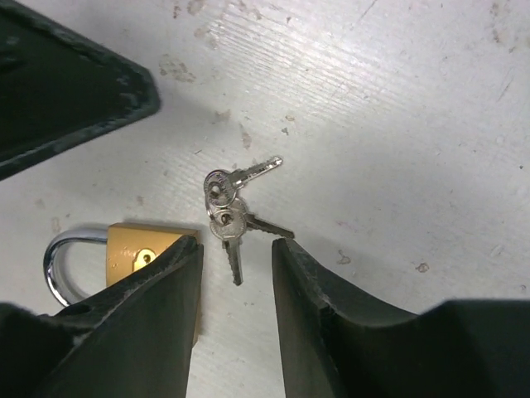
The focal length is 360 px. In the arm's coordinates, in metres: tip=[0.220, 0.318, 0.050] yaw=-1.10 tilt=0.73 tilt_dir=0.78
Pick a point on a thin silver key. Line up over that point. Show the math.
Thin silver key: pixel (256, 223)
Going straight down, the gripper lands at: (257, 218)
Offset right in the picture ≈ -0.001 m
Offset up in the picture ≈ -0.002 m
Picture right, in the arm's axes = (cos(yaw), sin(yaw)) = (cos(-1.10), sin(-1.10)) = (0.454, -0.891)
Picture up, in the arm's axes = (-sin(yaw), cos(yaw)) = (0.891, 0.454)
Move = offset right × picture right + offset up × picture up = -0.001 × (0.454, -0.891) + (-0.002) × (0.891, 0.454) = (-0.002, 0.000) m
New position = tip + move = (0.220, 0.318) + (-0.002, 0.000) = (0.218, 0.318) m
Length of the move = √((-0.002)² + 0.000²) = 0.002 m
Already lined up (within 0.02 m)? 0.002 < 0.02, so yes
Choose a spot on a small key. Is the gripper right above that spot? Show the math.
Small key: pixel (224, 182)
Going straight down, the gripper lands at: (257, 218)
Offset right in the picture ≈ -0.018 m
Offset up in the picture ≈ 0.019 m
Picture right, in the arm's axes = (cos(yaw), sin(yaw)) = (cos(-1.10), sin(-1.10)) = (0.454, -0.891)
Picture up, in the arm's axes = (-sin(yaw), cos(yaw)) = (0.891, 0.454)
Move = offset right × picture right + offset up × picture up = -0.018 × (0.454, -0.891) + 0.019 × (0.891, 0.454) = (0.009, 0.025) m
New position = tip + move = (0.220, 0.318) + (0.009, 0.025) = (0.229, 0.343) m
Length of the move = √(0.009² + 0.025²) = 0.027 m
Lined up (within 0.02 m)? 0.027 ≥ 0.02, so no
